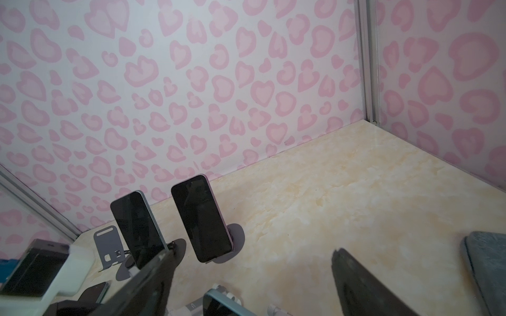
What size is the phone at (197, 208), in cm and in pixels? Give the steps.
Physical span ≈ 14.5 cm
Edge pixels: (186, 179), (217, 257)
Apparent span = sqrt((217 - 186)^2 + (257 - 179)^2) = 84 px
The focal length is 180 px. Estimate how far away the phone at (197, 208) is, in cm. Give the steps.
Distance from the camera = focal length * physical span / apparent span = 180 * 14.5 / 84 = 31.1 cm
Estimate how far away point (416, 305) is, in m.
0.20
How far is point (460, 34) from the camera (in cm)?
29.8
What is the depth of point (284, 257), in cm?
30.8
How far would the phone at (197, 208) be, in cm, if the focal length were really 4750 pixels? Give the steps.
Distance from the camera = focal length * physical span / apparent span = 4750 * 14.5 / 84 = 819.9 cm
